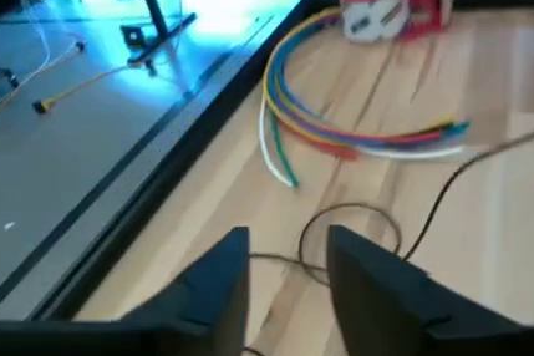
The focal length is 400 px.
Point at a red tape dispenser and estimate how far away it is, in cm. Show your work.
Pixel: (396, 4)
Opposite edges: (342, 10), (452, 3)
Apparent size = sqrt((452 - 342)^2 + (10 - 3)^2) = 110 px
Real size: about 13.2 cm
Distance = focal length * real size / apparent size = 400 * 13.2 / 110 = 48.0 cm
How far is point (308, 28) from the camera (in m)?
0.563
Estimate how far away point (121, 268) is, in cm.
33.3
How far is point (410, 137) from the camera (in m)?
0.353
